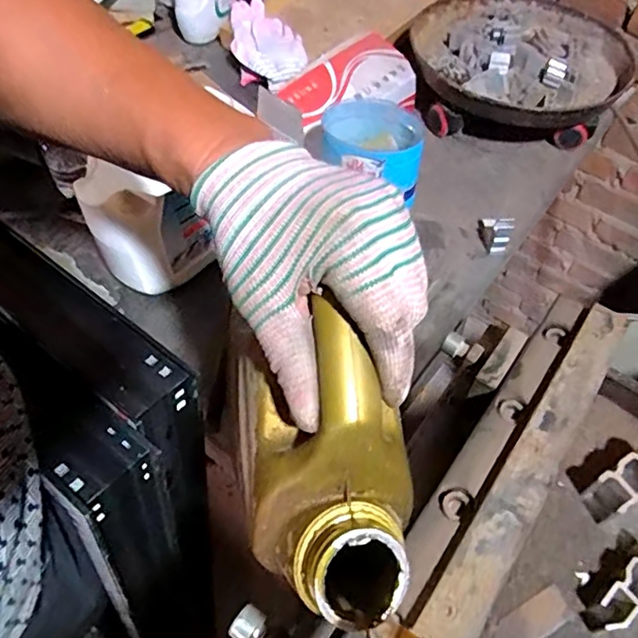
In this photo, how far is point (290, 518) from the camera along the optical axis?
0.28 m

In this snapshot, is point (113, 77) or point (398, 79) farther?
point (398, 79)

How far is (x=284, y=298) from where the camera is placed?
10.24 inches

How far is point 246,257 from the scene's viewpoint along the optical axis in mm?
260

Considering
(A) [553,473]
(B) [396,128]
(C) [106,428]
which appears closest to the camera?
(A) [553,473]

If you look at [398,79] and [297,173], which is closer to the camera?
[297,173]

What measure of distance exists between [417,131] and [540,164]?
25.3 centimetres

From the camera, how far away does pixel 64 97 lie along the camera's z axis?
30.0cm

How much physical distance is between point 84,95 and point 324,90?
0.48 m

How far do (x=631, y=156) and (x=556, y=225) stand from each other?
0.24 m

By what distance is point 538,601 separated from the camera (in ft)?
0.96

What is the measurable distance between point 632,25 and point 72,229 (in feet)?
2.89

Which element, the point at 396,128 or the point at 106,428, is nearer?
the point at 106,428

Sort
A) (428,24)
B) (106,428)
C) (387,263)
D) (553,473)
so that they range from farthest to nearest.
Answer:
(428,24), (106,428), (553,473), (387,263)

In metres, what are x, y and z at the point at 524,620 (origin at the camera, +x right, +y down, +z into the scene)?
(0.108, 0.158, 0.286)

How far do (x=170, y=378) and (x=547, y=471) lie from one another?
318 millimetres

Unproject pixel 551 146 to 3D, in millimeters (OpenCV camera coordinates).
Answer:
(348, -258, 775)

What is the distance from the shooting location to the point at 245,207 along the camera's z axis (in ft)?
0.86

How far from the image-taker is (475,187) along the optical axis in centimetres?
73.5

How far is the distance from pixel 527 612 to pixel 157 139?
31.7 cm

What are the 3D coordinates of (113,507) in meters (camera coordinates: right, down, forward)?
(-0.164, 0.151, 0.460)

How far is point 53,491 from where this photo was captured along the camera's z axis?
16.62 inches

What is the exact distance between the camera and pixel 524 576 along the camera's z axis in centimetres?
29.8
